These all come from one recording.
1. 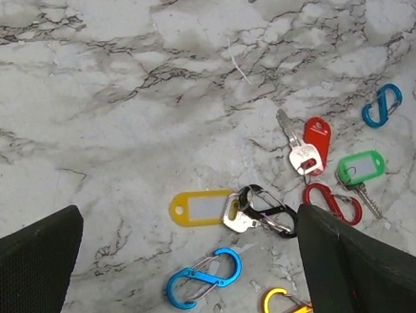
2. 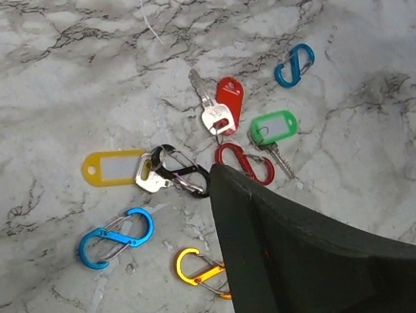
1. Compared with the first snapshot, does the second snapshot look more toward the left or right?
Right.
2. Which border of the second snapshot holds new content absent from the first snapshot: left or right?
Right.
